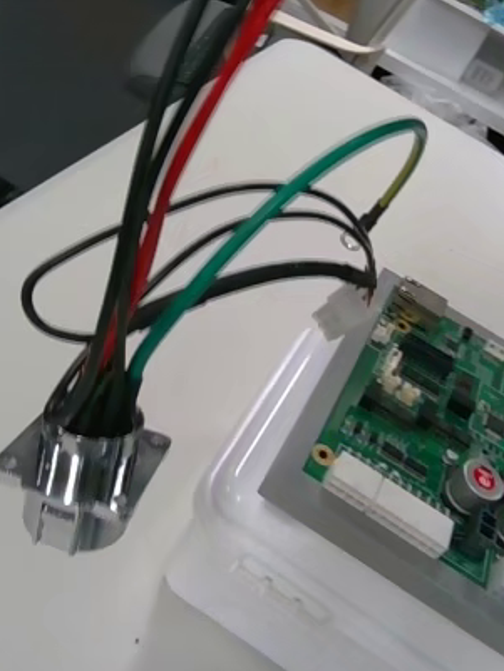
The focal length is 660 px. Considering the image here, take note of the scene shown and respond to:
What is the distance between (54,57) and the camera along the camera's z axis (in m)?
2.030

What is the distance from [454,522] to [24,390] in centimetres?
26.7

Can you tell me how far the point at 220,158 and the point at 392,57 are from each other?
2050mm

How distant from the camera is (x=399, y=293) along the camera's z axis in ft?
1.099

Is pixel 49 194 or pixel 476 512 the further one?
pixel 49 194

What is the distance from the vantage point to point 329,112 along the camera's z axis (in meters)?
0.778

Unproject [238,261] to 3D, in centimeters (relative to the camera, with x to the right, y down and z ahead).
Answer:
(-1.1, -6.2, 54.6)

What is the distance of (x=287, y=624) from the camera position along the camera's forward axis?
1.039 feet

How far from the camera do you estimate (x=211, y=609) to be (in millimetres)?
346

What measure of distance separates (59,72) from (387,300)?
6.370 ft

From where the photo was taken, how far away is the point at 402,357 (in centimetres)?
31.9

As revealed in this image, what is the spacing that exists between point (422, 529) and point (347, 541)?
0.094 feet

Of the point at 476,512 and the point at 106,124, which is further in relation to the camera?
the point at 106,124

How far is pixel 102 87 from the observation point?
200.4 centimetres

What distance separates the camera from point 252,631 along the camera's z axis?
1.115ft

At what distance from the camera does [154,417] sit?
0.424 m

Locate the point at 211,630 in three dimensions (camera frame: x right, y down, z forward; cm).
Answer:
(-2.1, 15.3, 34.9)

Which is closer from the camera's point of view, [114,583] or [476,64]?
[114,583]

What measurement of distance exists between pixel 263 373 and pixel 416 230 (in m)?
0.289

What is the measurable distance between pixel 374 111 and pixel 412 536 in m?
0.683

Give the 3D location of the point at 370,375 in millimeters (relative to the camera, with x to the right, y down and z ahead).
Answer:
(55, 18, 305)

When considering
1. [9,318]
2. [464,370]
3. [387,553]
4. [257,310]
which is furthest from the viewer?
[257,310]

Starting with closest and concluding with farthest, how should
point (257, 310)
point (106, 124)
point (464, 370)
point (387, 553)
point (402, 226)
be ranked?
point (387, 553)
point (464, 370)
point (257, 310)
point (402, 226)
point (106, 124)
